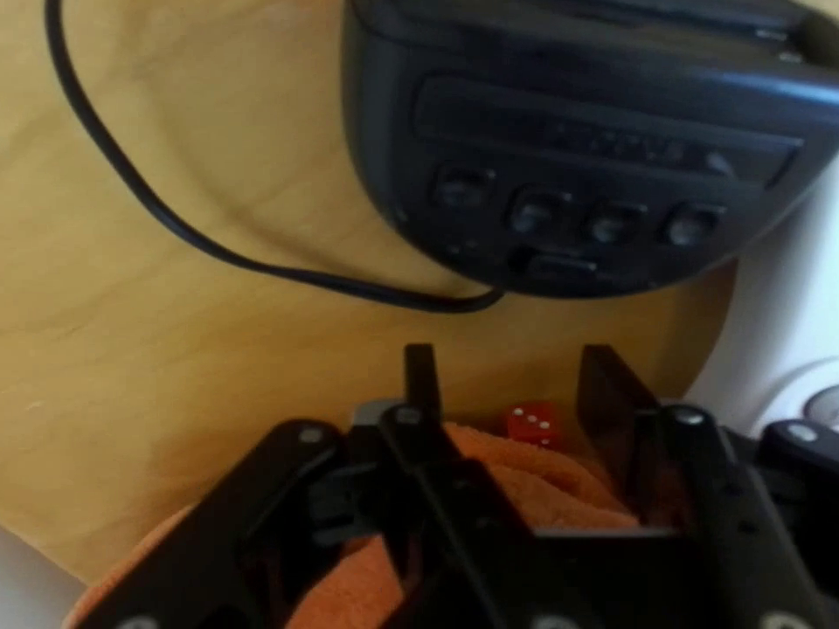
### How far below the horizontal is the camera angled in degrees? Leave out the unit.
53

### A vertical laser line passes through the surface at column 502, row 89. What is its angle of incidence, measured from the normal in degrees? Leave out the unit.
4

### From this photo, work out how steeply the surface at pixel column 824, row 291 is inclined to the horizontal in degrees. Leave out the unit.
15

